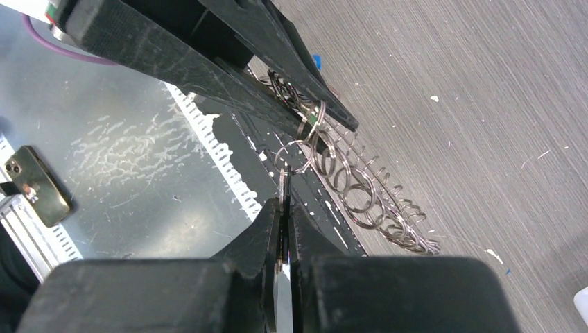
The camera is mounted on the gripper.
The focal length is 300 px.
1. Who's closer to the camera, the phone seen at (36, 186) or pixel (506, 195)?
pixel (506, 195)
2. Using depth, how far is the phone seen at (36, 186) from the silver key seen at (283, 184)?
63 centimeters
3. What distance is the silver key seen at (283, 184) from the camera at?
13 centimeters
